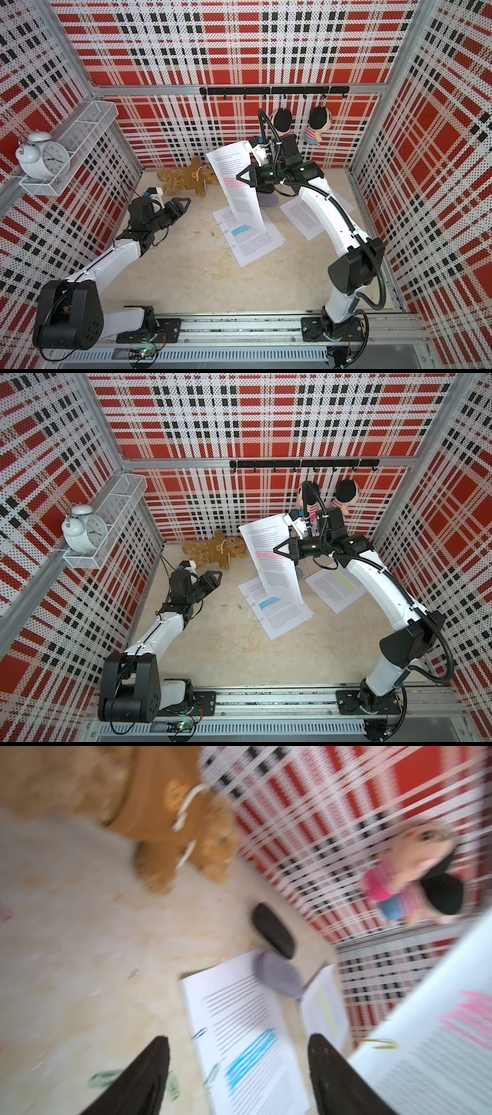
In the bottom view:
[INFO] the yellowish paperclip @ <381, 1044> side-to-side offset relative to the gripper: 7.0 in right
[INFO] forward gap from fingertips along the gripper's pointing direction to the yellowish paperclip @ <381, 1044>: 4.2 in
